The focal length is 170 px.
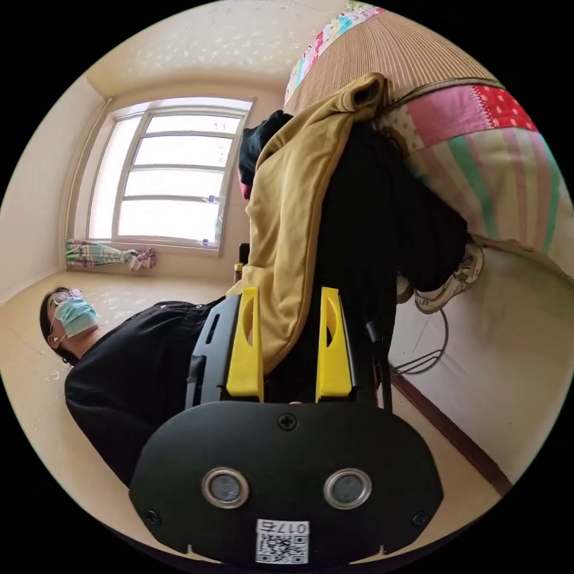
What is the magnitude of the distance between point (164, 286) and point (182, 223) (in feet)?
2.241

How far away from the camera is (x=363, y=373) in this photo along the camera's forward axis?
63 mm

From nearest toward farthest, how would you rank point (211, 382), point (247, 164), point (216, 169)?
point (211, 382)
point (247, 164)
point (216, 169)

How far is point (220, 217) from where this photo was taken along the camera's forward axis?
146.4 cm

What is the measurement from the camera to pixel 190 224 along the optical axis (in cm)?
146.5

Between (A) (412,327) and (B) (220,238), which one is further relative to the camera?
(B) (220,238)

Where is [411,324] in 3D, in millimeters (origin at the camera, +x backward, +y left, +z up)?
(-614, -544, -140)

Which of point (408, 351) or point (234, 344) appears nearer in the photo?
point (234, 344)

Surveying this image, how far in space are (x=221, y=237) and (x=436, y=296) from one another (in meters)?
1.613

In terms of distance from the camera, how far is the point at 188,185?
52.16 inches

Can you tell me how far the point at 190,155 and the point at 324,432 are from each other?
2102mm

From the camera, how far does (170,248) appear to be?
1337 mm

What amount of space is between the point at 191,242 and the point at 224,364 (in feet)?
5.873

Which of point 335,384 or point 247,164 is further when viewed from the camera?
point 247,164

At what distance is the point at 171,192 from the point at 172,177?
6.46 inches

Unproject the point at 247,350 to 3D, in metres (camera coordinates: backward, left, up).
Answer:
(-0.074, 0.018, -0.027)

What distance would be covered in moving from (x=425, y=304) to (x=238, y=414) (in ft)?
1.672

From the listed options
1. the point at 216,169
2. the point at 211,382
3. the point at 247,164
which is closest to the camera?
the point at 211,382

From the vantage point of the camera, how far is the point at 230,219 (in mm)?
1435

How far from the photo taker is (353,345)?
7.5cm

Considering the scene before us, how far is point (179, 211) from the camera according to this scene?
54.50 inches

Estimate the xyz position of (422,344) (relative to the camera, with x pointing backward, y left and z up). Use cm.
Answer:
(-54.3, -56.0, -21.6)

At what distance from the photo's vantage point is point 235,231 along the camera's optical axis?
149.2cm
